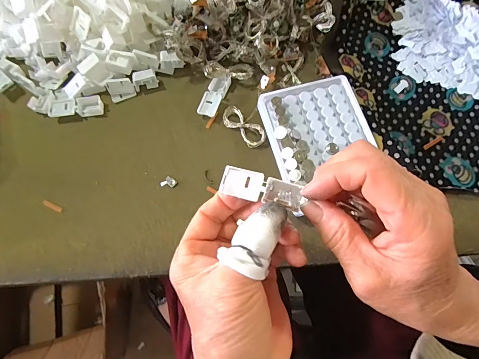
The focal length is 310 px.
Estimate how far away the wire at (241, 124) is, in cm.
33.0
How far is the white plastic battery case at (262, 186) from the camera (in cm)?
20.9
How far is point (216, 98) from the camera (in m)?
0.34
